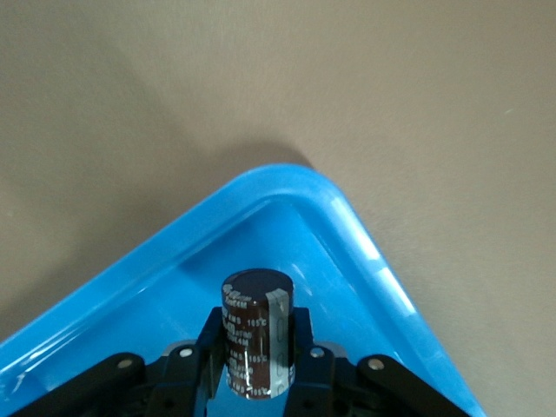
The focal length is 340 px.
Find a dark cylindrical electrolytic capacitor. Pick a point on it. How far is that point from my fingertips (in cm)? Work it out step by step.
Where the fingertips would meet: pixel (259, 339), depth ≈ 16.4 cm
Dark cylindrical electrolytic capacitor: pixel (257, 295), depth ≈ 12.6 cm
Ahead = object depth − fingertip depth = 12.6 − 16.4 = -3.8 cm
Right of the fingertips ≈ 0.2 cm
Down from the fingertips ≈ -3.1 cm
Distance = √(ahead² + right² + down²) = √((-3.8)² + 0.2² + (-3.1)²) = 4.9 cm
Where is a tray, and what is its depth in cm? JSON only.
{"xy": [281, 217], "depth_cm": 18.3}
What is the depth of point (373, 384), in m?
0.102
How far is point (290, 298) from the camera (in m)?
0.131
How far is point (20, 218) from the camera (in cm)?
17.7
